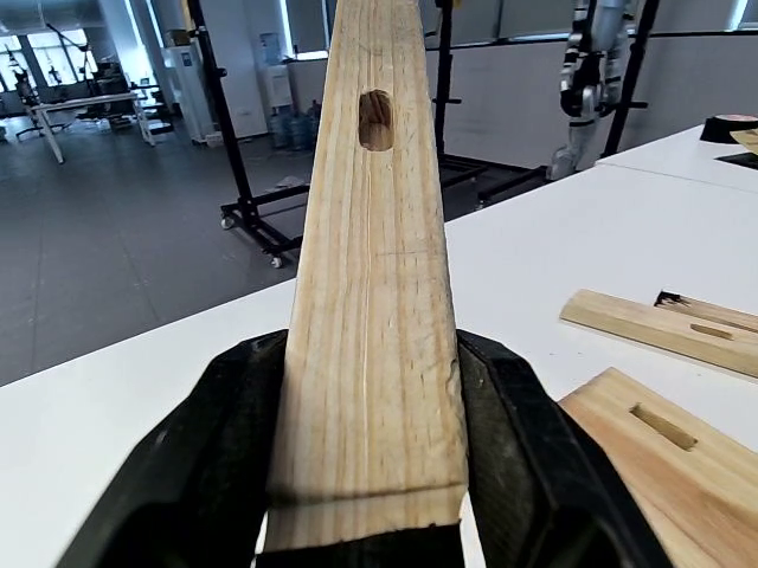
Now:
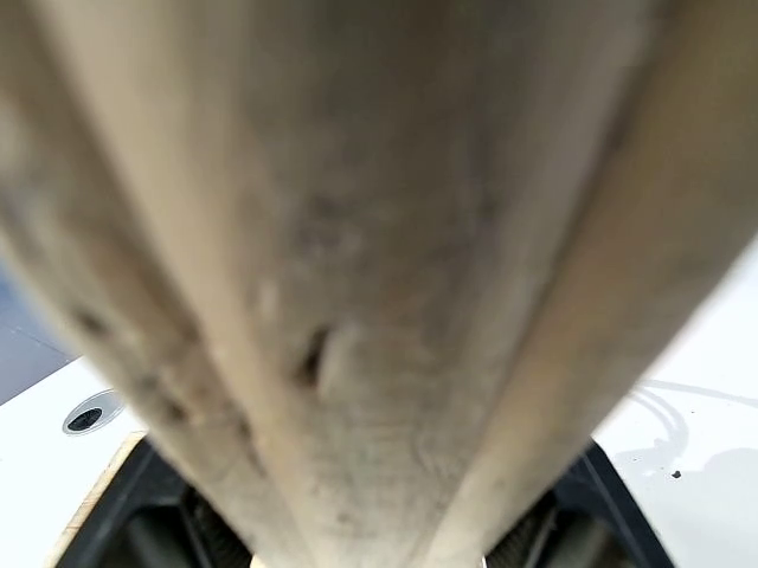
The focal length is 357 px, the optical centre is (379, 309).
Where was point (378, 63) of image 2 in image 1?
out of view
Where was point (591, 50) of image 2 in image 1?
out of view
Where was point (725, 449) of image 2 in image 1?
out of view
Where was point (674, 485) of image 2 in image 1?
out of view
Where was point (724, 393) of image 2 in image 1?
out of view
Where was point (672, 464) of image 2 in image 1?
out of view
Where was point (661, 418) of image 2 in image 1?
out of view
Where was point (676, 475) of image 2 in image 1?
out of view
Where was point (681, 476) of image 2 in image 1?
out of view
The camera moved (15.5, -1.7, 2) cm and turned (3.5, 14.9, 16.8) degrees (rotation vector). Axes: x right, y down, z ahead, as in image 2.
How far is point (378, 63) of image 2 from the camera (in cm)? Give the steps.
Same point in image 1: out of view, so can't triangulate
Depth by eye ~ 2.9 cm
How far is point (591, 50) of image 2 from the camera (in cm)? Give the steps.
Same point in image 1: out of view, so can't triangulate
Depth by eye ~ 3.2 cm
